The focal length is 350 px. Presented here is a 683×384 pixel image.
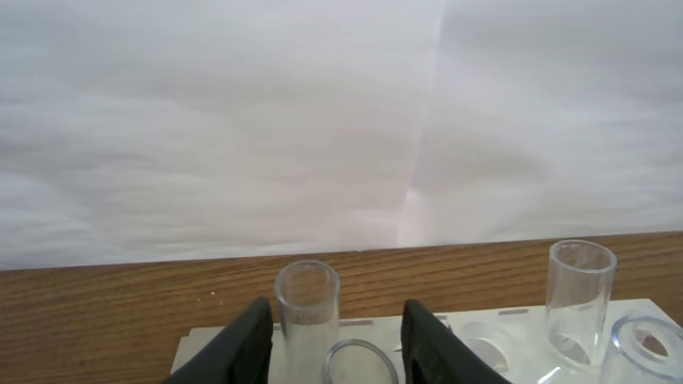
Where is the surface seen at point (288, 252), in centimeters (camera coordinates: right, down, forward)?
(-3.7, 4.9, 28.7)

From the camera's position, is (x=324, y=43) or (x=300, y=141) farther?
(x=300, y=141)

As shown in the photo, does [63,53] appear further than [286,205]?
No

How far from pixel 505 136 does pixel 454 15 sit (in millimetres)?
99

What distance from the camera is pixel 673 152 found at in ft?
0.967

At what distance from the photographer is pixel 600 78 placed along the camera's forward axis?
9.76 inches

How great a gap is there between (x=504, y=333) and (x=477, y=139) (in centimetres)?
16.2

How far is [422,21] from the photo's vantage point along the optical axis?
202 millimetres

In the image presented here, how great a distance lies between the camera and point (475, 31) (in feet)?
0.689

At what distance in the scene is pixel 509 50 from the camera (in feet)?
0.726

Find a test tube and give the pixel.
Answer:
(307, 293)

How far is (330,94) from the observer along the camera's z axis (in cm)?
22.1

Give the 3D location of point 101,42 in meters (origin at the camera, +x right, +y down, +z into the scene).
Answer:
(-0.135, -0.088, 0.199)

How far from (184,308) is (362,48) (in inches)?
8.42

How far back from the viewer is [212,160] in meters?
0.245

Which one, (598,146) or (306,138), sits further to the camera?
(598,146)

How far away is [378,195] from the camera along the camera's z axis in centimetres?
27.1

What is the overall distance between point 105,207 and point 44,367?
0.349ft
